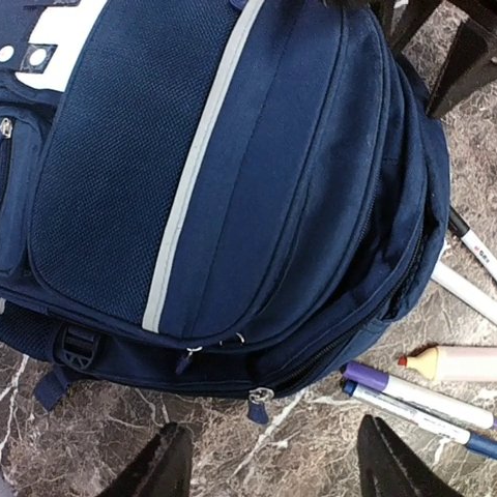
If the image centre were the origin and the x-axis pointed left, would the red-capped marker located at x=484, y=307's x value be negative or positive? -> negative
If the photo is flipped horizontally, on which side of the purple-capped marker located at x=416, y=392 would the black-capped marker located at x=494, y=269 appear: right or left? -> left
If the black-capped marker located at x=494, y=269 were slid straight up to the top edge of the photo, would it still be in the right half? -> yes
